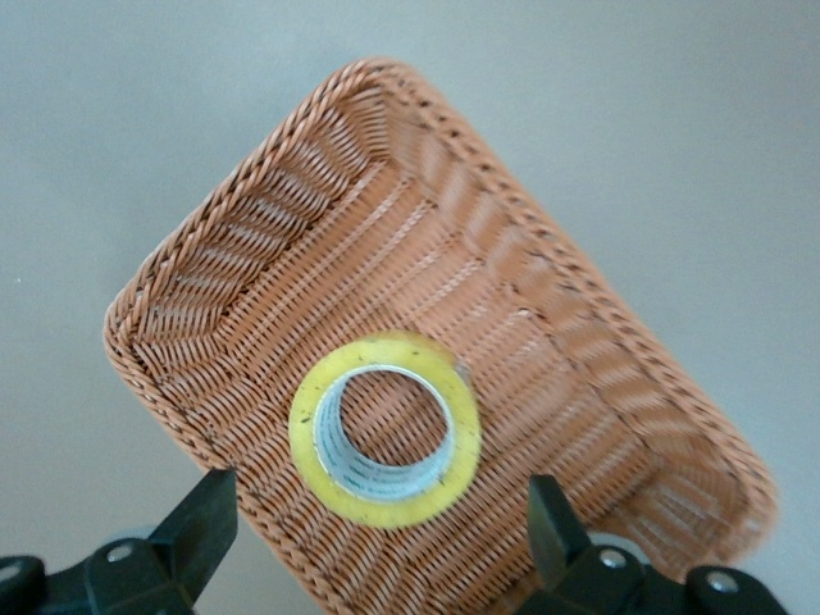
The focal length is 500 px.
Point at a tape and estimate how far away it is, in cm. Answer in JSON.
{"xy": [386, 514], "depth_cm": 29.2}
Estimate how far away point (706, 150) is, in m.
0.312
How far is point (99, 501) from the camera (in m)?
0.370
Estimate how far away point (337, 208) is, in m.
0.330
